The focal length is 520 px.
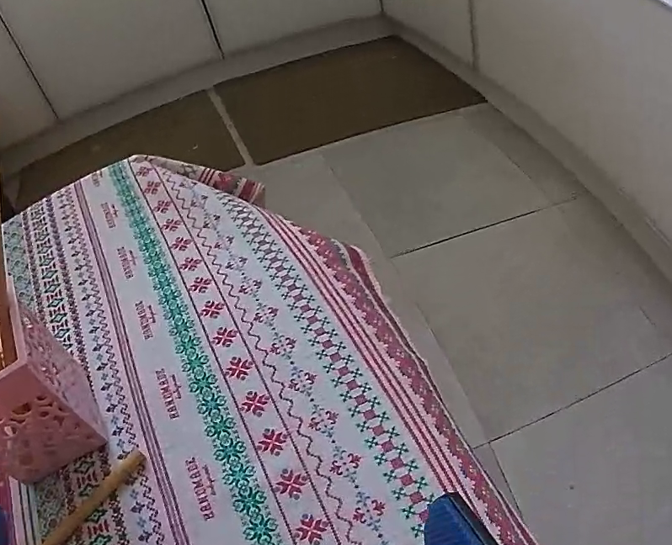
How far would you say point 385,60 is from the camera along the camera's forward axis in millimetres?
1144

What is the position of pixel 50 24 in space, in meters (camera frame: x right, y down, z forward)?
(-0.555, -0.556, 0.891)

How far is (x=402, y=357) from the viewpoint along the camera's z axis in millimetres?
322

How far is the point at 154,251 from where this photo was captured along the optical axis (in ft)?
1.355

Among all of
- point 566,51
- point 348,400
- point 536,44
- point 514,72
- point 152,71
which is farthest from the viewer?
point 152,71

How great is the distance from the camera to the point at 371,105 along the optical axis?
3.346ft

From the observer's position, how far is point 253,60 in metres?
1.151

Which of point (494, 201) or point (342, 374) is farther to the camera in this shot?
point (494, 201)

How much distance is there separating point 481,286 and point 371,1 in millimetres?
815

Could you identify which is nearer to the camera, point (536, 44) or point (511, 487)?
point (511, 487)

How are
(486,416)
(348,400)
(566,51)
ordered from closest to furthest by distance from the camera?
1. (348,400)
2. (486,416)
3. (566,51)

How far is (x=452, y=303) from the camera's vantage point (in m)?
0.669

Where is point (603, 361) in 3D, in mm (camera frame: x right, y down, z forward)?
(341, 93, 584)

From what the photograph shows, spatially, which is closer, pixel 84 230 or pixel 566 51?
pixel 84 230

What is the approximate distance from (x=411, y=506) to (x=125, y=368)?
21.2 cm

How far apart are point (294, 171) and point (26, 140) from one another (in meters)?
0.669

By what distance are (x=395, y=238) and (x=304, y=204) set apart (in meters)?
0.166

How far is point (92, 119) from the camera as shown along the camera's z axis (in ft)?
3.562

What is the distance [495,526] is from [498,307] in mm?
445

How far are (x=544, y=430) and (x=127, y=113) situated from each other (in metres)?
1.073

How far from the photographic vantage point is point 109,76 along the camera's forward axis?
1.034m

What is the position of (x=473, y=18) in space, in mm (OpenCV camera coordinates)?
(266, -457, 834)

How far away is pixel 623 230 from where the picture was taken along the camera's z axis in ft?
2.370
